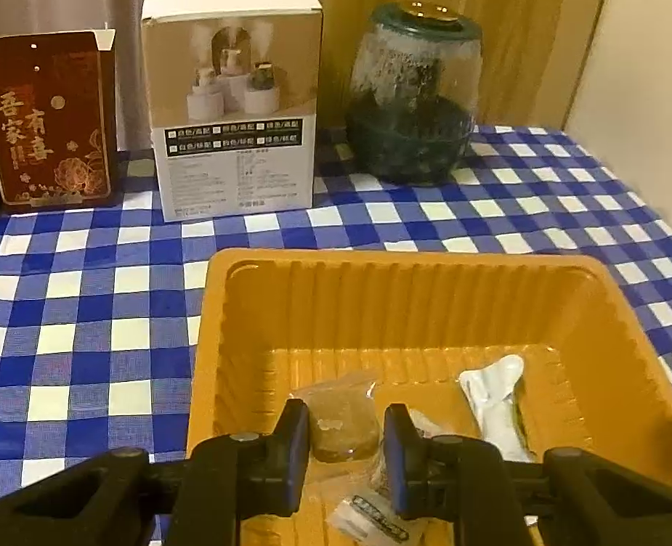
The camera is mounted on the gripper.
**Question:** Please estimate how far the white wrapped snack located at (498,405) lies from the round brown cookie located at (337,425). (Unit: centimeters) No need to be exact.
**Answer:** about 19 centimeters

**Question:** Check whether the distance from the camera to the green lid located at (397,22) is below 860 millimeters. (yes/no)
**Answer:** yes

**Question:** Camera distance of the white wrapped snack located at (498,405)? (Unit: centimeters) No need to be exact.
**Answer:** about 30 centimeters

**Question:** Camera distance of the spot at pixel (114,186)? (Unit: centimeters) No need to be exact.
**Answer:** about 46 centimeters

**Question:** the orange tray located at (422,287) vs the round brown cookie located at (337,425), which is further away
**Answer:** the orange tray

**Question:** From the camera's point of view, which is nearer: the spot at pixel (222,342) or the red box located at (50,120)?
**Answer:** the spot at pixel (222,342)

